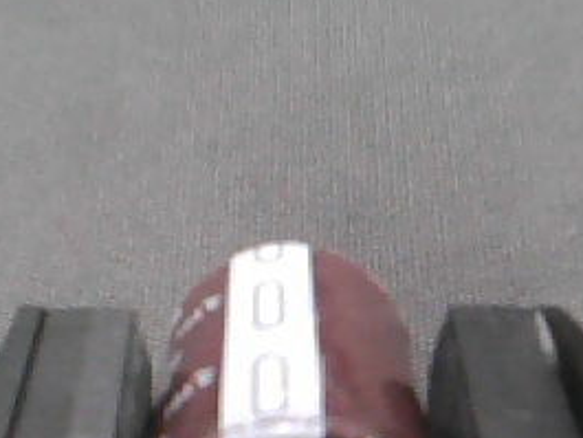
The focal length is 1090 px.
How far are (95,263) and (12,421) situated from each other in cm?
24.9

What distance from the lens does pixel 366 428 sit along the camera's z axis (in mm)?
98

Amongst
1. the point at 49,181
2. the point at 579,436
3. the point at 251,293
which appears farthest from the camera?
the point at 49,181

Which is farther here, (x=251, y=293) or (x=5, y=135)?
(x=5, y=135)

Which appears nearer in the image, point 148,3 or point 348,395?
point 348,395

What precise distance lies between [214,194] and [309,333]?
0.248m

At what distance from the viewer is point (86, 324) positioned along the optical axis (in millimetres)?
107

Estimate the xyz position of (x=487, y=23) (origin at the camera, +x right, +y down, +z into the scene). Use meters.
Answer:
(0.071, -0.071, 0.390)

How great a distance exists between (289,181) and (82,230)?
0.223 feet

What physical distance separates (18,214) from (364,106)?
0.394 feet

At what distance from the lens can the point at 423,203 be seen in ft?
1.142

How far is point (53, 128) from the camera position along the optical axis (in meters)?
0.373

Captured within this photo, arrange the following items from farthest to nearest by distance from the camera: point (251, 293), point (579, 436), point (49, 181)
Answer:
point (49, 181) > point (251, 293) > point (579, 436)

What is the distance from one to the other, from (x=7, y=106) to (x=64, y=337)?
11.37 inches

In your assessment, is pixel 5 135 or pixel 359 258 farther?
pixel 5 135

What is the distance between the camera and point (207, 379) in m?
0.103

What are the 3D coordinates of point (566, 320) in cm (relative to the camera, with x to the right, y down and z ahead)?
(2.6, 1.0, 10.7)

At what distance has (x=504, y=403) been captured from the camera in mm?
97

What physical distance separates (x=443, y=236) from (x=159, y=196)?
3.62 inches

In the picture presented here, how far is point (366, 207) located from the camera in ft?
1.145

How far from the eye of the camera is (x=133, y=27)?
39.8 cm

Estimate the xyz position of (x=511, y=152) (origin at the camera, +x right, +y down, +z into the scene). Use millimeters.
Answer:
(72, -22, 357)

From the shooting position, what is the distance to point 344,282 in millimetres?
119
